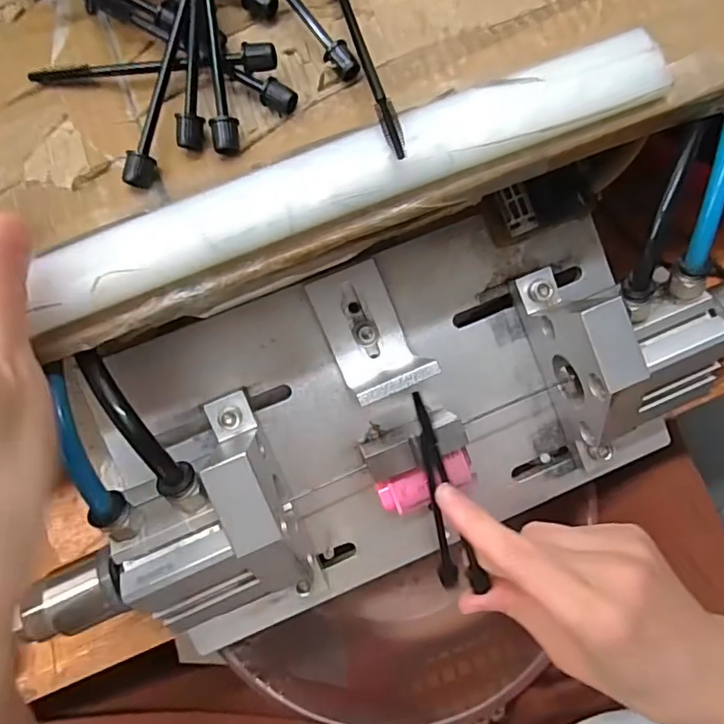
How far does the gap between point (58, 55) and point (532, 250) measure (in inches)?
9.18

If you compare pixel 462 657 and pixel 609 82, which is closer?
pixel 609 82

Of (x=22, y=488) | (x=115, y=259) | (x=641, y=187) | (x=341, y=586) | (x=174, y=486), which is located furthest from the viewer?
(x=641, y=187)

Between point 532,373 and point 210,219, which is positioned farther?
point 532,373

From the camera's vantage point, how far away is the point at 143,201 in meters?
0.214

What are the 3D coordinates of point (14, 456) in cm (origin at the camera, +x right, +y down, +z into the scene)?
(-9.3, 2.5, 15.2)

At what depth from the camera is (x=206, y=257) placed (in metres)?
0.195

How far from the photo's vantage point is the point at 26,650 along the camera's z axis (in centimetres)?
31.0

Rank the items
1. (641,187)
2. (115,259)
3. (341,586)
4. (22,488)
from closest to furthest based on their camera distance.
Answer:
(22,488) < (115,259) < (341,586) < (641,187)

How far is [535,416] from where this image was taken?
299 millimetres

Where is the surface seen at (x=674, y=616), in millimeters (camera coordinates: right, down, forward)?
(127, 103, 224)

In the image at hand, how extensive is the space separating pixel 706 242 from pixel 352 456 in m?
0.190

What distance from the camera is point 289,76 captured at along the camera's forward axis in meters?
0.220

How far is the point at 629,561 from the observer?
0.226 m

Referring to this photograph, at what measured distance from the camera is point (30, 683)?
0.309 metres

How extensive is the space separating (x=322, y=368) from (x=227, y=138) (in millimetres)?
121

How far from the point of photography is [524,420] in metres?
0.298

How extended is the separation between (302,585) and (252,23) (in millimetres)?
253

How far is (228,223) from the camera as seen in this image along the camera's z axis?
0.194 m

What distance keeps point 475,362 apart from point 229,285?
0.471 feet

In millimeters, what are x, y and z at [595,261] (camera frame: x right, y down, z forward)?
(127, -55, 295)

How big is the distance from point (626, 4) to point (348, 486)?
247 millimetres

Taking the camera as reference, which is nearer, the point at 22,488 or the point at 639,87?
the point at 22,488
